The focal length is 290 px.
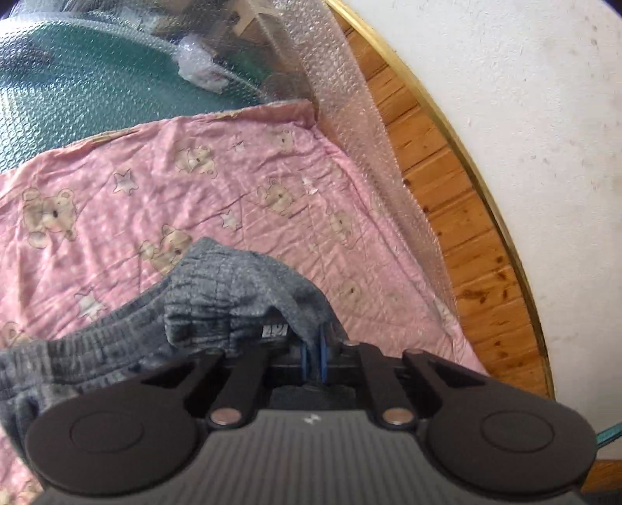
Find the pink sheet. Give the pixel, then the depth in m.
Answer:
(156, 187), 0.265 m

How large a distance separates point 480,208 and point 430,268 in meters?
0.16

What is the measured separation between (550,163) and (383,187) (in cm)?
33.0

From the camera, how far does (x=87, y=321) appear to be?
175 millimetres

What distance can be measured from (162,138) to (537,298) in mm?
757

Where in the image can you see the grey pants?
[218, 295]

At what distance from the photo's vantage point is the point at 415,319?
53.6cm

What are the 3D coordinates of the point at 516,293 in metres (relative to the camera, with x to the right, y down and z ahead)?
(0.451, 0.067, 0.521)

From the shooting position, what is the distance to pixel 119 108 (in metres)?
0.26

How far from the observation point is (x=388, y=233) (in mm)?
529

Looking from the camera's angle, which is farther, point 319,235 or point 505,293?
point 505,293

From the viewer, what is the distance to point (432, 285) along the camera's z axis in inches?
22.65

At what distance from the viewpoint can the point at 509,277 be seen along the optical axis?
512mm

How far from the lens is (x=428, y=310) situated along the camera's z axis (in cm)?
58.2

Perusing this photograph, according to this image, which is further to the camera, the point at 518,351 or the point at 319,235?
the point at 518,351

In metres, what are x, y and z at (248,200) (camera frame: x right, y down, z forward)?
(-0.081, -0.080, 0.356)

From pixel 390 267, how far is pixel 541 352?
50.4 centimetres

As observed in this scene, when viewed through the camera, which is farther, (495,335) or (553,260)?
(495,335)

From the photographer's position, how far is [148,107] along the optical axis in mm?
295
